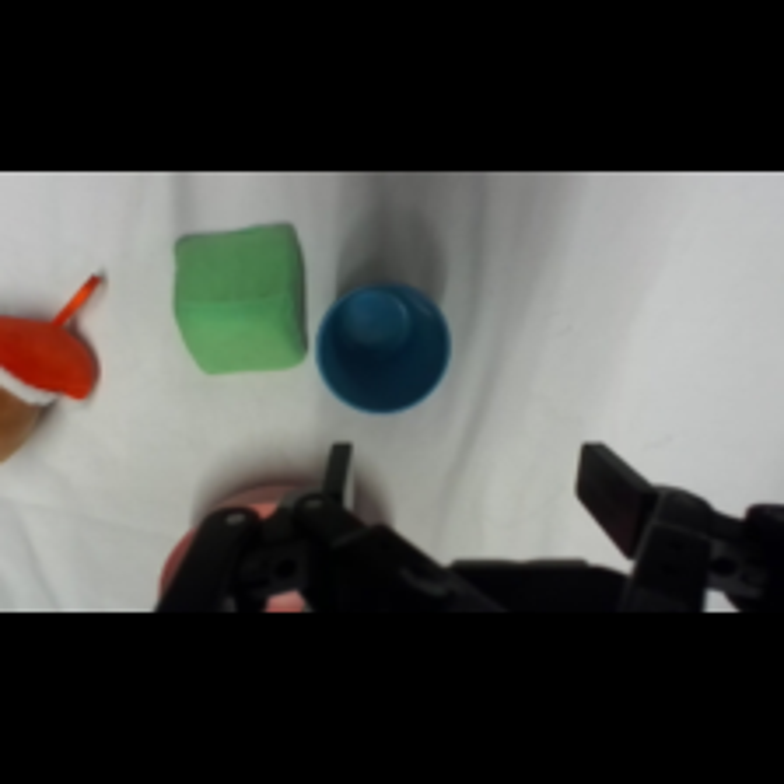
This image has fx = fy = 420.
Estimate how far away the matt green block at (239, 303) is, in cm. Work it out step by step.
True size ≈ 9.3 cm
Edge pixels: (236, 233), (243, 370)
Apparent size = √((243 - 236)² + (370 - 233)²) = 137 px
Depth = focal length × true size / apparent size = 420 × 9.3 / 137 = 28.5 cm
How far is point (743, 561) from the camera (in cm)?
10.2
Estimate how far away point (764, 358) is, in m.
0.364
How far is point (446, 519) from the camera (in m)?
0.389
